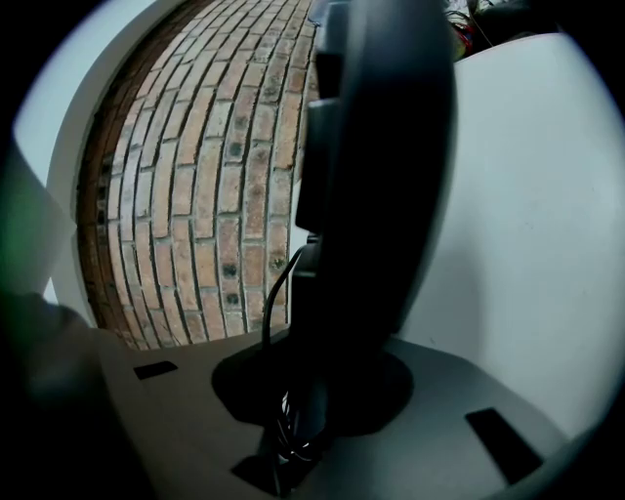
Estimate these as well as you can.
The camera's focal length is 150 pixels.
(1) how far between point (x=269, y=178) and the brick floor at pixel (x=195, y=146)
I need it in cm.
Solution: Best guess: 20.5 cm.
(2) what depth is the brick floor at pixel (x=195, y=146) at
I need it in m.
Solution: About 0.259 m from the camera.
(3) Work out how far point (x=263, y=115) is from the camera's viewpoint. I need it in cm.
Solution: The depth is 29.5 cm.
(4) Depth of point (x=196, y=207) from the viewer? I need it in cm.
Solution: 28.9 cm or so.
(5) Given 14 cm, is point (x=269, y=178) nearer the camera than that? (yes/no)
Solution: no
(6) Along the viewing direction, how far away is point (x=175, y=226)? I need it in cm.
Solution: The camera is 27.8 cm from point (x=175, y=226).
